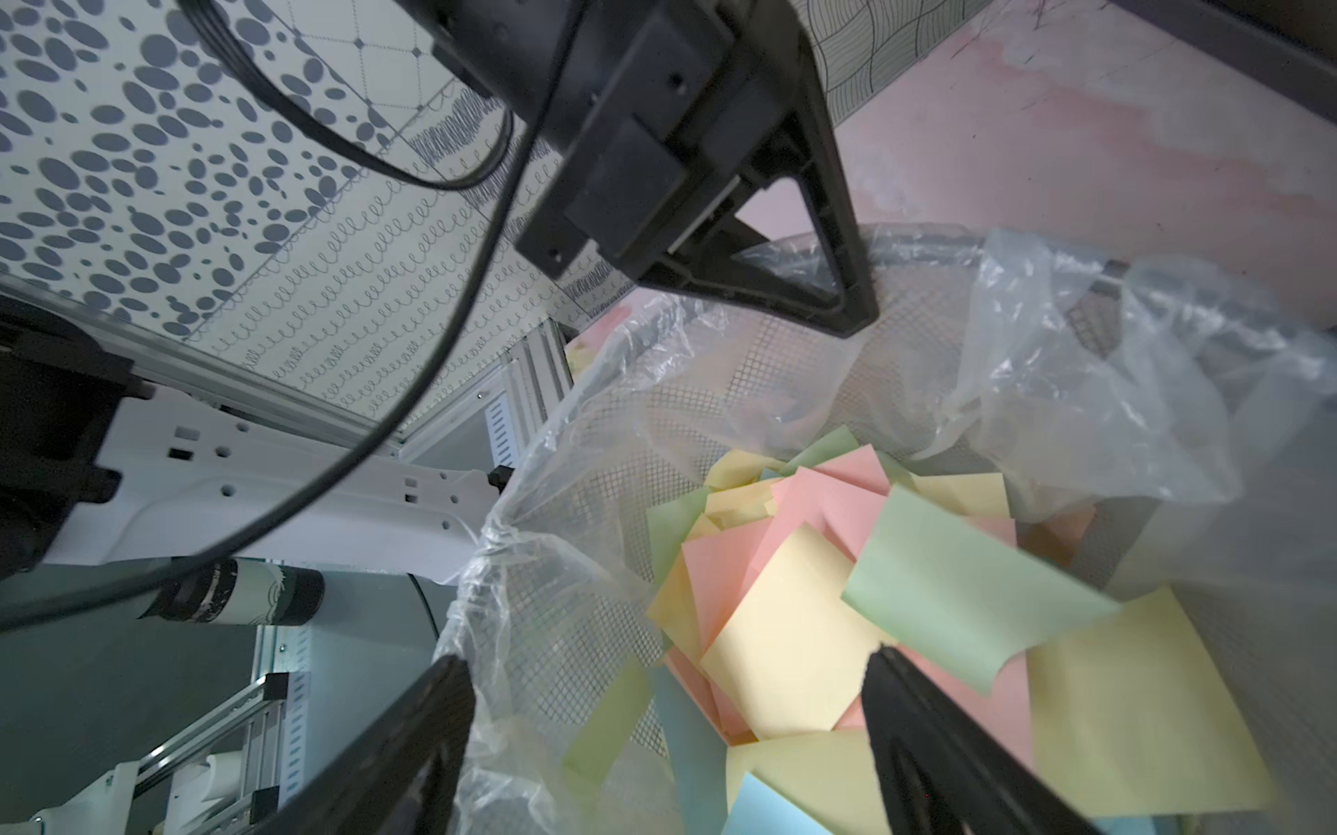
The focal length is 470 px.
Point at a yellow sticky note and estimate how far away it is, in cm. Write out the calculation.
Pixel: (787, 656)
Endpoints: (746, 718), (844, 586)
Size in pixels = √((844 - 746)² + (718 - 586)²) = 164 px
Real size ≈ 7.2 cm
Distance = focal length × real size / size in pixels = 470 × 7.2 / 164 = 20.6 cm
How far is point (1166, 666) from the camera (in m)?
0.148
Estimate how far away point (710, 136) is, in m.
0.101
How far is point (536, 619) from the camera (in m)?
0.177
